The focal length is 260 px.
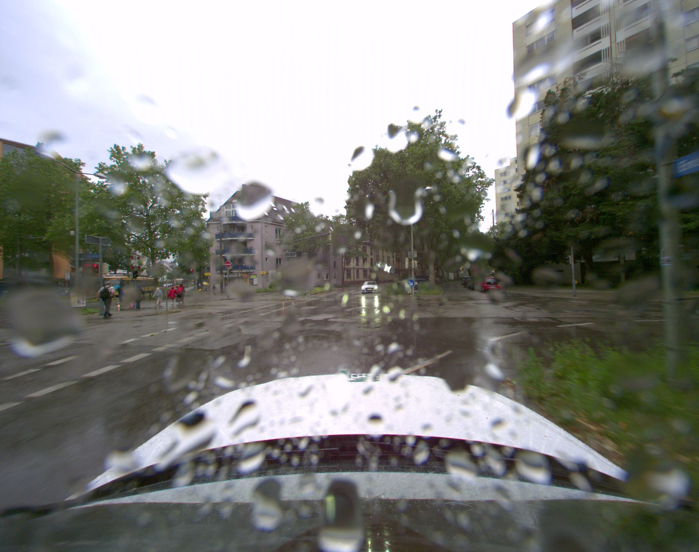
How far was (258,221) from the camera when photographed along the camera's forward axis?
45.8 meters

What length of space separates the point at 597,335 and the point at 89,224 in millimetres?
34992

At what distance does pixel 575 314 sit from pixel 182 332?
13102mm

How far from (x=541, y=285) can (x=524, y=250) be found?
4.40 meters

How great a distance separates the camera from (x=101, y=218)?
24.0 metres

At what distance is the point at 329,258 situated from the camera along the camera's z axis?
61204mm

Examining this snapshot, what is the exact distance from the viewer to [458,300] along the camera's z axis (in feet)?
56.4

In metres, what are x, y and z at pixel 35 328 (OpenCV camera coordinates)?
(-11.79, 1.95, 10.18)

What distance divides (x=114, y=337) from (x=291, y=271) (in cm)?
1503

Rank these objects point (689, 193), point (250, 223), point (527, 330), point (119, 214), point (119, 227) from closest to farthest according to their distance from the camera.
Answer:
point (527, 330) → point (689, 193) → point (119, 227) → point (119, 214) → point (250, 223)

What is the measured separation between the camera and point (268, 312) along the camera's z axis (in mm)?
21579

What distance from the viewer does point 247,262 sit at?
45.8m

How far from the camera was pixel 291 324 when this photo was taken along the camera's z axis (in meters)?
22.0

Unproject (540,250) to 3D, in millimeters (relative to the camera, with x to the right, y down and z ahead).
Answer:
(19060, -2562, 26085)

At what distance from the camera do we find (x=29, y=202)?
3040cm

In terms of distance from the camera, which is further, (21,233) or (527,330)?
(21,233)

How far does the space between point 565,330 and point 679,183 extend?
73.4 ft

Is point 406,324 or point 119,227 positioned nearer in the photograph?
point 406,324

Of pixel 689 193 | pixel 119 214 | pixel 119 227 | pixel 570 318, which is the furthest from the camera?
pixel 119 214

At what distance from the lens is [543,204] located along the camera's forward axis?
22461 millimetres

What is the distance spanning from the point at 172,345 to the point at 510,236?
3559 cm

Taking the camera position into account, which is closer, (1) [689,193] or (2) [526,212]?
(1) [689,193]

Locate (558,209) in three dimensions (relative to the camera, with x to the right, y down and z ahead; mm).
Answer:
(17991, -5651, 22417)
